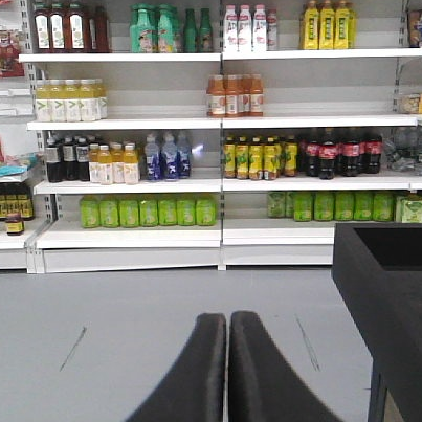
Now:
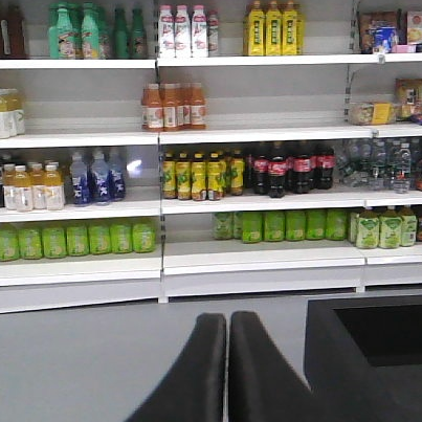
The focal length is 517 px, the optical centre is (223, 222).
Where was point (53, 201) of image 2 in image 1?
[130, 176]
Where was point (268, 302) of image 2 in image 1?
[316, 273]
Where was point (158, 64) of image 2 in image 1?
[223, 57]
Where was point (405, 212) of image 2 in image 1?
out of view
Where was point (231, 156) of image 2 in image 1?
[286, 141]
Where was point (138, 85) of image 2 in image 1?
[205, 76]
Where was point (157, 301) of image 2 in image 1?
[216, 268]
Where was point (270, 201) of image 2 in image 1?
[320, 182]
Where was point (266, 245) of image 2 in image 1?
[316, 223]
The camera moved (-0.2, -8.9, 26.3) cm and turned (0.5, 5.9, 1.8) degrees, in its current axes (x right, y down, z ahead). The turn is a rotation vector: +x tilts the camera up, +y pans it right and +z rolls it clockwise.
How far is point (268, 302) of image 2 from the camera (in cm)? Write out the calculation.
Match in image 1: (316, 273)
Lens distortion: small
Corrected for the turn = (316, 273) rotated by (-0.5, -5.9, -1.8) degrees = (264, 275)
Parallax in y = 275 − 302 = -27 px
Pixels from centre = 275 − 222 = 53 px
Depth = (focal length × move down − pixels from centre × move ahead) / parallax = (517 × (-8.9) − 53 × 26.3) / (-27) = (-4601.3 − 1393.9) / (-27) = -5995.2 / (-27) = 222.0 cm
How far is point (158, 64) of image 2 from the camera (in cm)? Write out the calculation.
Match in image 1: (223, 57)
Lens distortion: small
Corrected for the turn = (223, 57) rotated by (-0.5, -5.9, -1.8) degrees = (165, 62)
Parallax in x = 165 − 158 = 7 px, too small to triangulate
Depth ≈ 196.3 cm
